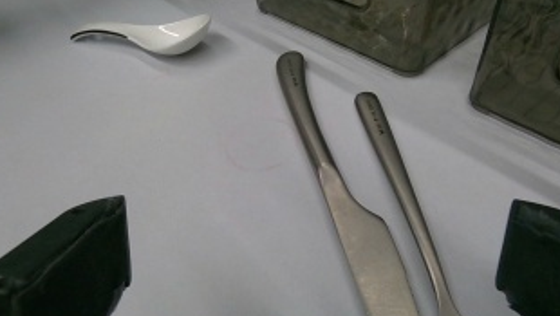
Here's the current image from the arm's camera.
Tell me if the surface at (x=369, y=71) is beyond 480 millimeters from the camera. nope
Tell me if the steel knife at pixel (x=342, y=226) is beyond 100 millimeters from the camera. yep
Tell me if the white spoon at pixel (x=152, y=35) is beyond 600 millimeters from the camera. nope
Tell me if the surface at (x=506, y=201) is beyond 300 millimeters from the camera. nope
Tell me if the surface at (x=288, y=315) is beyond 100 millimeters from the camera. yep
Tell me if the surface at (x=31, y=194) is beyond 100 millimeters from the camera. yep
